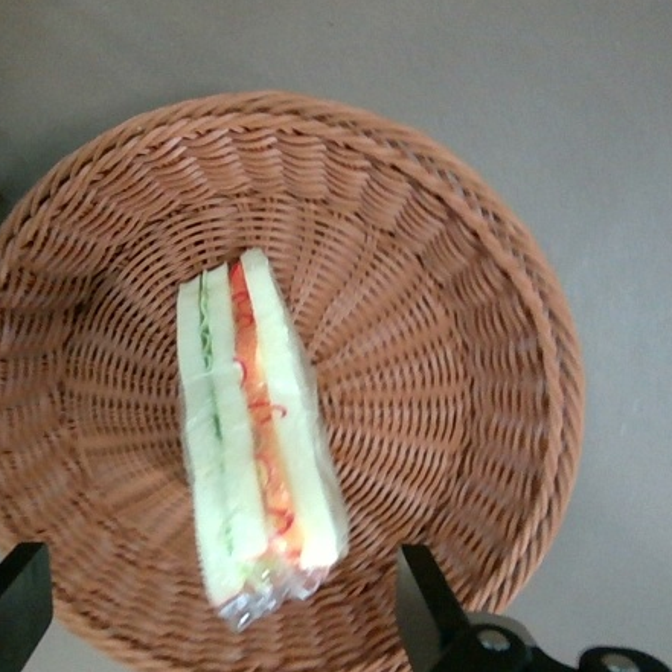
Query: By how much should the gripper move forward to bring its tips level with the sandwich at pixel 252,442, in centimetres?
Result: 6 cm.
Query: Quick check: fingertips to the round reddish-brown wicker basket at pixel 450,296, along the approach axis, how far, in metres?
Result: Still 0.14 m.
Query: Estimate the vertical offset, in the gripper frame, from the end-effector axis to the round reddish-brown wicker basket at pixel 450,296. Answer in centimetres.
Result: Go 6 cm up.
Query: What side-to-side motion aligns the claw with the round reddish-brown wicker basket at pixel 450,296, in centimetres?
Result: Should be 10 cm to the right.
